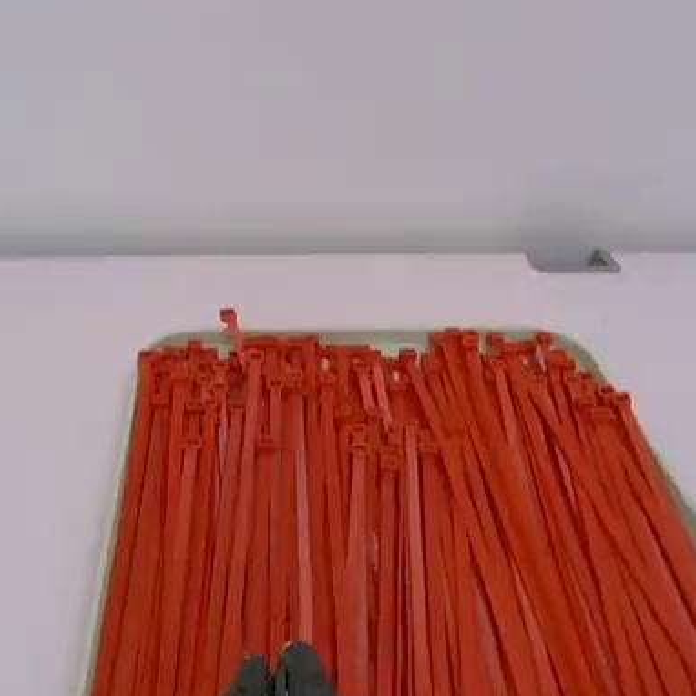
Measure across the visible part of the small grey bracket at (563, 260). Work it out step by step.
Physical size ≈ 6.3 cm
Edges: (529, 260), (616, 260)
Size in the image = 616 - 529 = 87 px
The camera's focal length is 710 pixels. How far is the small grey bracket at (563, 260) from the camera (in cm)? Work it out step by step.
Depth = focal length · physical size / size in the image = 710 · 6.3 / 87 = 51.4 cm
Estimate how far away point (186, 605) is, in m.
0.281
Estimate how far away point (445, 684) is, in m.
0.254
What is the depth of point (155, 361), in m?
0.399
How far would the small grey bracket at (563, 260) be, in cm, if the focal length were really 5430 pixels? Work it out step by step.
Depth = focal length · physical size / size in the image = 5430 · 6.3 / 87 = 393.2 cm
